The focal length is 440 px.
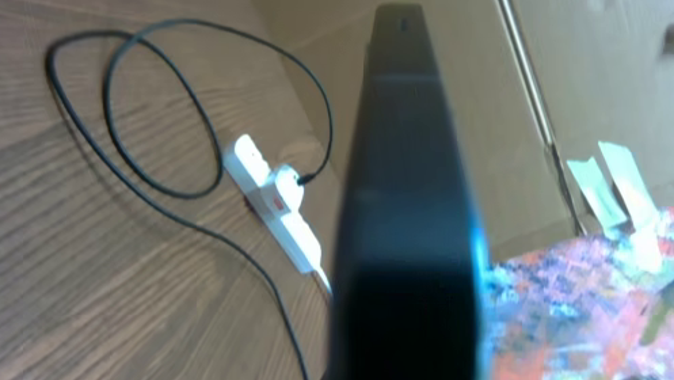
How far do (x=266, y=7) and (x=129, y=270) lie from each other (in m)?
0.688

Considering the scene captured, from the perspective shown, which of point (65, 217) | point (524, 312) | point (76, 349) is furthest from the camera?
point (524, 312)

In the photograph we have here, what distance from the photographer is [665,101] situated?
79.9cm

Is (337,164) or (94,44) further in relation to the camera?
(337,164)

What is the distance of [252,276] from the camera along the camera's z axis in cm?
50.6

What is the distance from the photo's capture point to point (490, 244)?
3.124 feet

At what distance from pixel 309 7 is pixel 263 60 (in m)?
0.157

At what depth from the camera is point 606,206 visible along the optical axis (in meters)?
0.879

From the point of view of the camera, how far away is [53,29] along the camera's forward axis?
1.263 feet

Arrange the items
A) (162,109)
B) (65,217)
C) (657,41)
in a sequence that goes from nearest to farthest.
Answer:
(65,217)
(162,109)
(657,41)

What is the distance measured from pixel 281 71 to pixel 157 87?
432 millimetres

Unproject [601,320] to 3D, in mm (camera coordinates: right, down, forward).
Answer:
(613, 303, 956)

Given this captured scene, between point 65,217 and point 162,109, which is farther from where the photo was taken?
point 162,109

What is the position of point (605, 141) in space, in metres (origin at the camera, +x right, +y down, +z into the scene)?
(0.537, -0.097, 0.842)

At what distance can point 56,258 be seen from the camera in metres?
0.302

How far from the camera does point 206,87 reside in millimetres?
583

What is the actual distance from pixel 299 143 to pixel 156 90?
359 mm

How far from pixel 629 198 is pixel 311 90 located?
0.698 metres

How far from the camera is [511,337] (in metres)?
1.010

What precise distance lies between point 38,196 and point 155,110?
0.178m

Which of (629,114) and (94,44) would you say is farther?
(629,114)

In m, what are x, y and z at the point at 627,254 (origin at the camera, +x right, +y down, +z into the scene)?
(0.631, 0.139, 0.900)

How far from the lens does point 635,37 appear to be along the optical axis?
2.560ft
